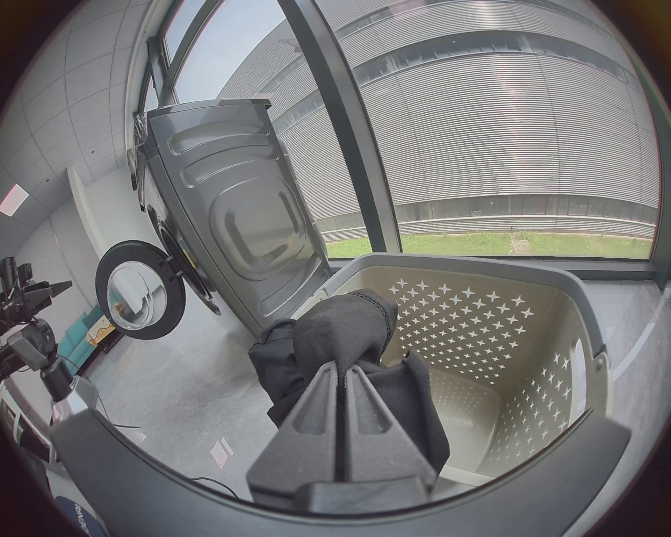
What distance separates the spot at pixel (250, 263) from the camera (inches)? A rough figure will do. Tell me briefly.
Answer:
Seen from the camera, the spot at pixel (250, 263) lies at a depth of 17 in.
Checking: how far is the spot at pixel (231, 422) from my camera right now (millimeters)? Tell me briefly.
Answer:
From where the picture was taken, the spot at pixel (231, 422) is about 442 mm away.
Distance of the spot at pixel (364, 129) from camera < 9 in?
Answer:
No.
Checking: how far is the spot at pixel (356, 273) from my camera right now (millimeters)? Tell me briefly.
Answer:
The z-distance from the camera to the spot at pixel (356, 273) is 344 mm.
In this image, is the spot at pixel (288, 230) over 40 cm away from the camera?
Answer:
Yes.
